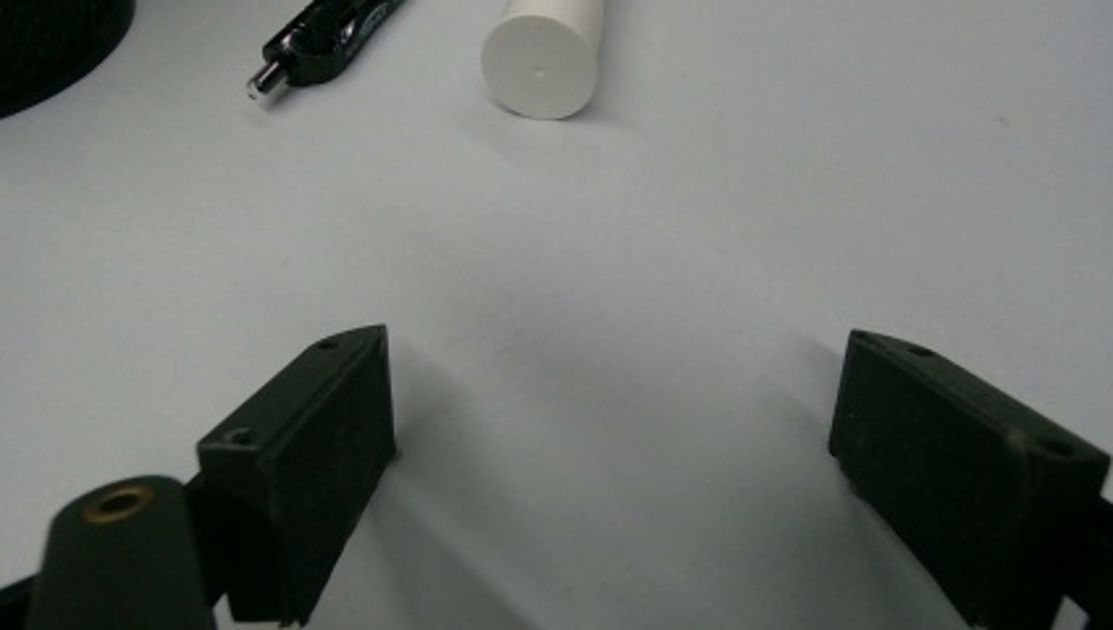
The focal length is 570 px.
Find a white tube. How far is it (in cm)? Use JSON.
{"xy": [544, 53], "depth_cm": 12.4}
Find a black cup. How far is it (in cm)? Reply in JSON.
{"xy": [51, 45], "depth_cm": 14.3}
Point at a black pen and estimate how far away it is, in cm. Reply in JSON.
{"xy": [321, 43], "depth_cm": 14.4}
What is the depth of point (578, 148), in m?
0.135
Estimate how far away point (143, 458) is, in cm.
9.0
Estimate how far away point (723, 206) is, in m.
0.126
